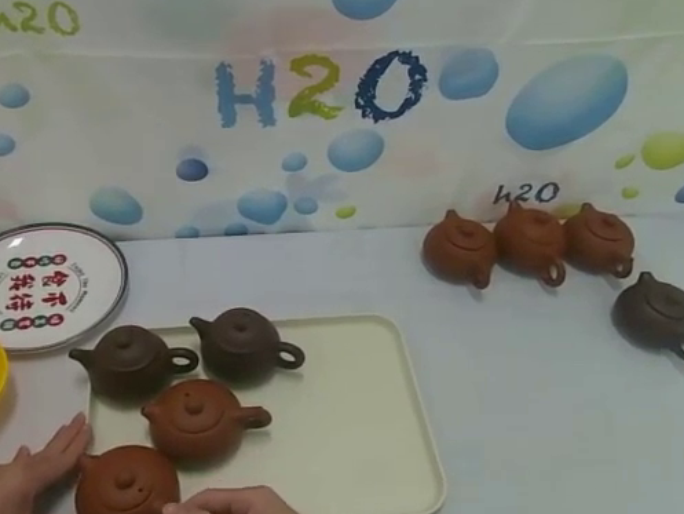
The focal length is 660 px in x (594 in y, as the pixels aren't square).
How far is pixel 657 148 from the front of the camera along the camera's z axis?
0.757m

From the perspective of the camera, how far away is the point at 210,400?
0.552 metres

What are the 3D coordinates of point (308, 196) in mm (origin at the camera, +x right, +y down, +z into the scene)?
(-38, -74, 727)

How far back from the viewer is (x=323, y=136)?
65.8cm

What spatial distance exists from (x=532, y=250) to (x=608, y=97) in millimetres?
190

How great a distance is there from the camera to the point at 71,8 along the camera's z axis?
0.499m

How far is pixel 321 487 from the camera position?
558 millimetres

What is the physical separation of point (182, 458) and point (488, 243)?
0.395m

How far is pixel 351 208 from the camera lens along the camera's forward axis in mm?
749

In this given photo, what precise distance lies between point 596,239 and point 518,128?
16.9 cm

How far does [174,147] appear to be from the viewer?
2.078 ft

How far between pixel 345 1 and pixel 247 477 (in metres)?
0.449

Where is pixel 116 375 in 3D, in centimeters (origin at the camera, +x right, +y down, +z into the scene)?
(-19.6, 11.3, 56.2)

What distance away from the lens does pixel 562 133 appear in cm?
72.1

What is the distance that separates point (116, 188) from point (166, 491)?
336mm

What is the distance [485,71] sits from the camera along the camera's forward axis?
2.064 feet

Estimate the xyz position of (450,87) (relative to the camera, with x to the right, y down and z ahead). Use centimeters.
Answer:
(10.2, -18.1, 63.5)
